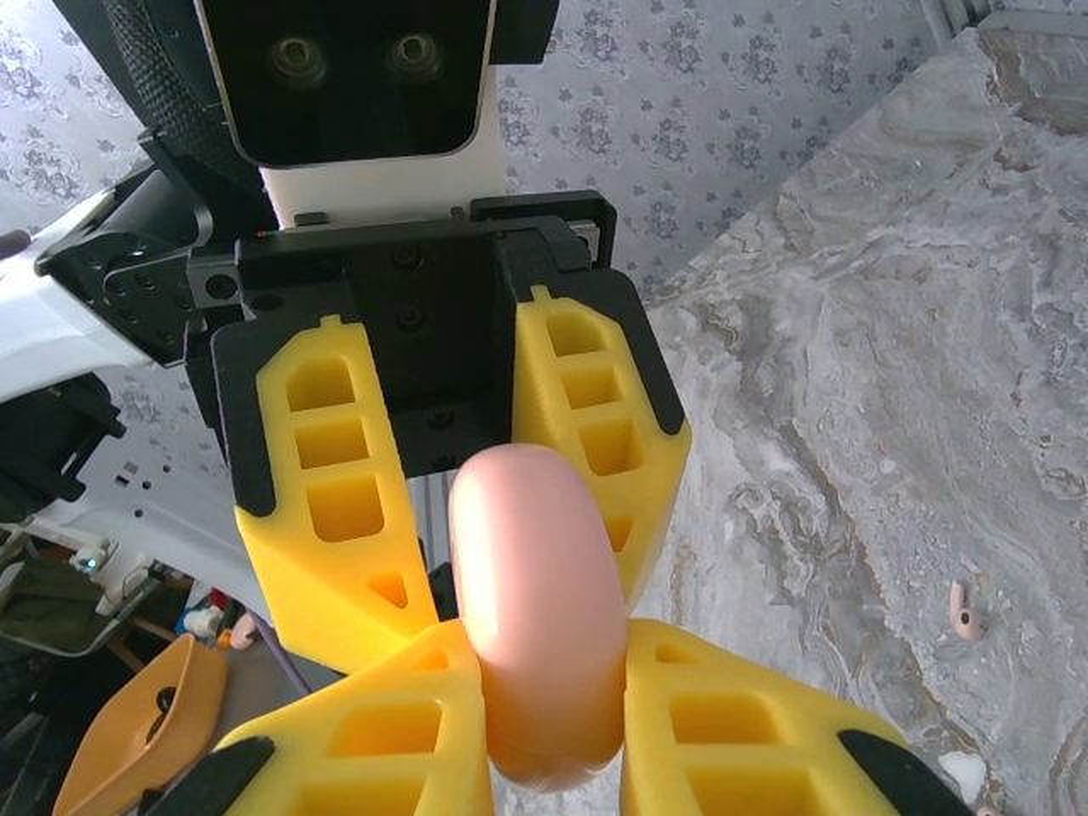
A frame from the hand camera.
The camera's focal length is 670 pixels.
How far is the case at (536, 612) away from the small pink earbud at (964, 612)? 13.9 in
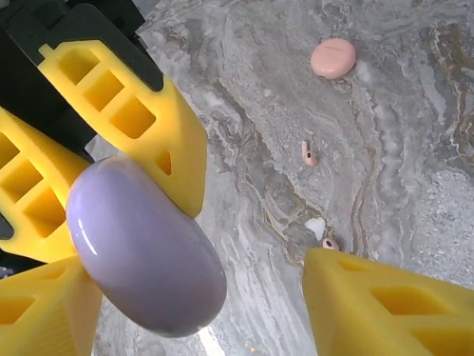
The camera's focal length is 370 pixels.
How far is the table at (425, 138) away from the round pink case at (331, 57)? 5.1 in
